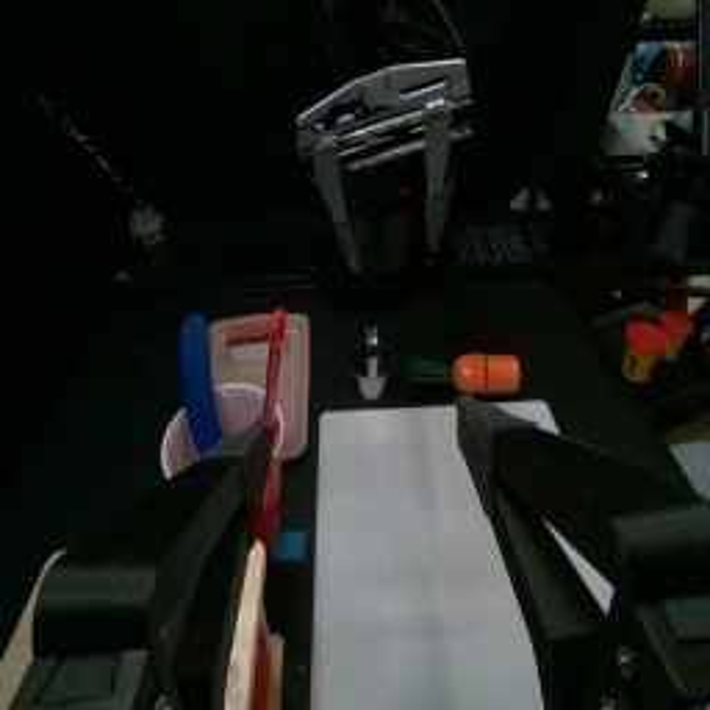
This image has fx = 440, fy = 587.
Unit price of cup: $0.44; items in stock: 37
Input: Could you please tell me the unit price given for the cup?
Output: The unit price given for the cup is $0.44.
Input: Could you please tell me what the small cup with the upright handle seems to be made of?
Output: It seems to be made of shiny metal.
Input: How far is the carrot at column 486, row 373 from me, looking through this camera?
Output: 49.9 centimetres.
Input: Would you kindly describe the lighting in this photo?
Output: The scene is dimly lit, with much of the background fading into black.
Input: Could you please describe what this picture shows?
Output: Two dark gripper fingers reach over a black work surface holding a white board, a toy carrot, a small metal cup, a pinkish tray and a white container with blue and red items, with a metal robotic gripper in the background.
